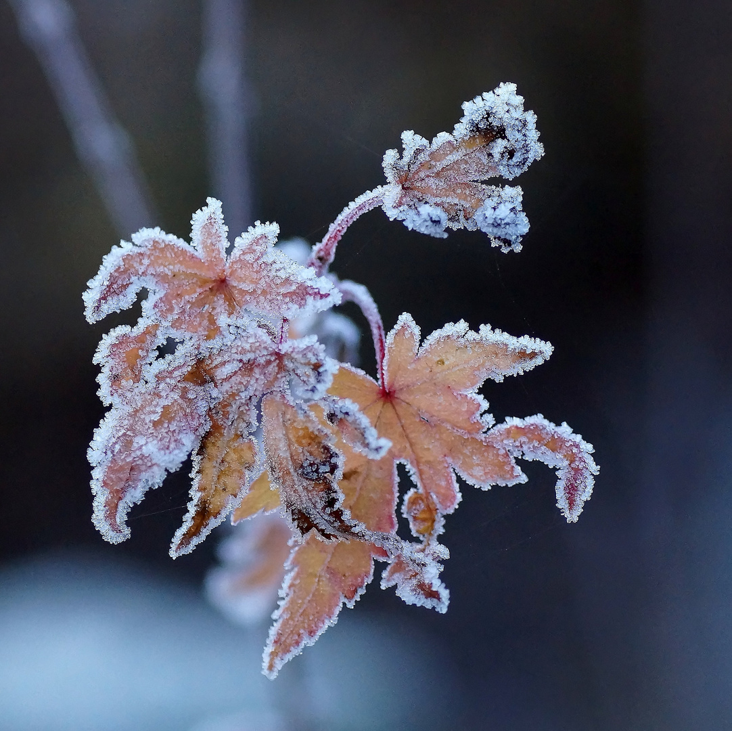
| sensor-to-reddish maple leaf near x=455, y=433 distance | 13.4 cm |
